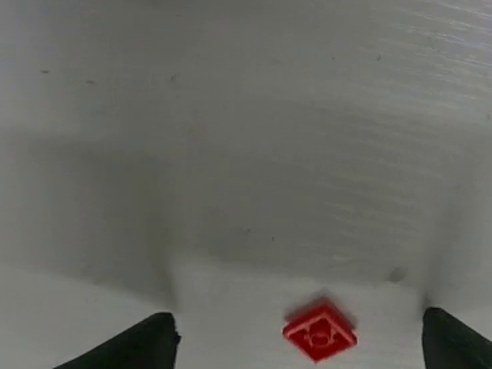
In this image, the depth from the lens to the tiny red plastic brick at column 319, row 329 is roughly 6.0 in.
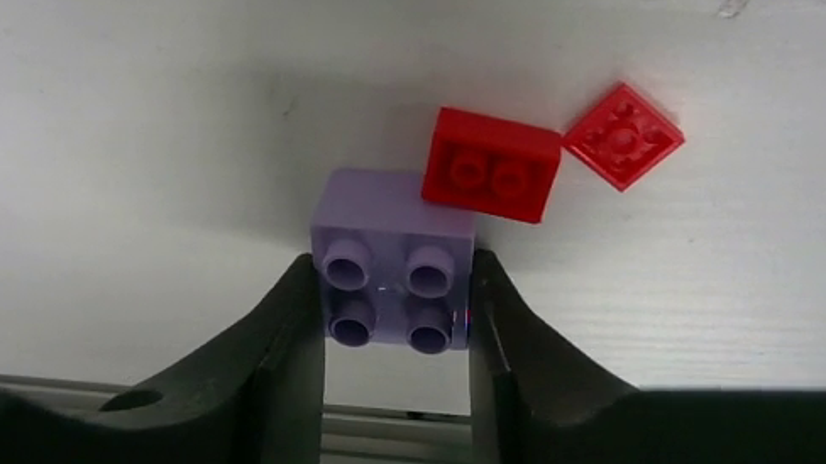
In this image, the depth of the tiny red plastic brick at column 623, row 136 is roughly 5.0 in.
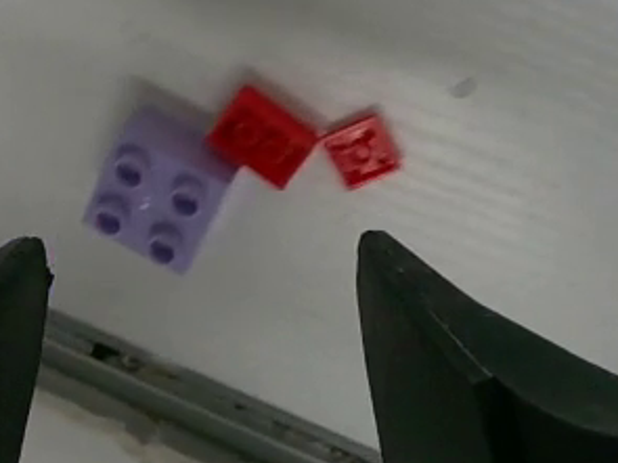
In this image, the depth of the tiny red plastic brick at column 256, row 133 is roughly 8.3 in.
